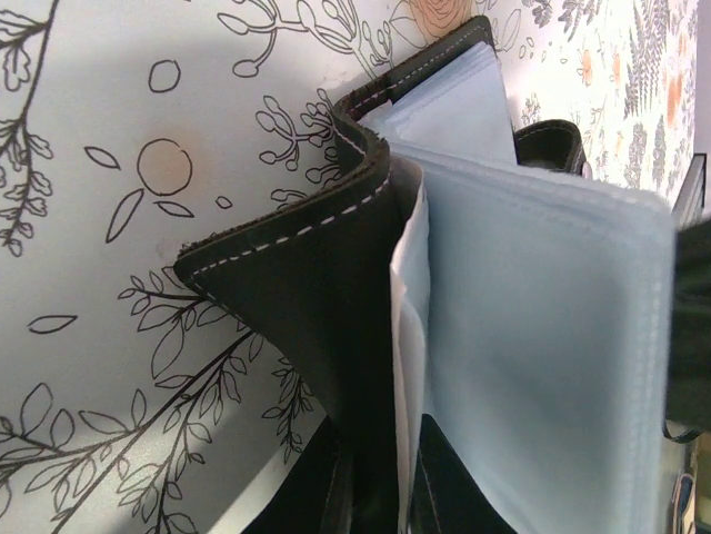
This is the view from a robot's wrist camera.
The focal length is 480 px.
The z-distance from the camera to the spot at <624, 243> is 0.06 metres.
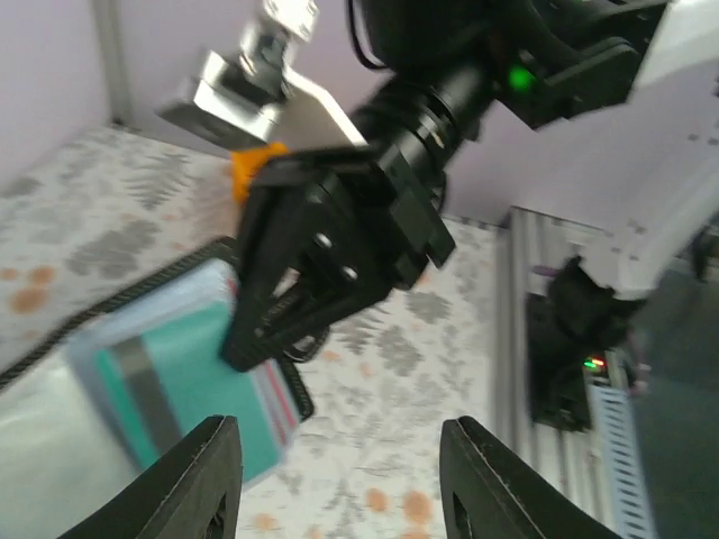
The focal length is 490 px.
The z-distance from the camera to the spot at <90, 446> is 0.17 metres.
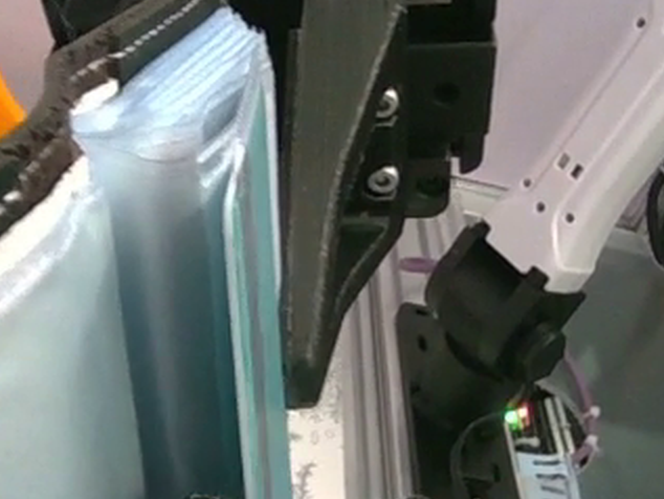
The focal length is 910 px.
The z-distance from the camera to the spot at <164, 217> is 0.09 metres.
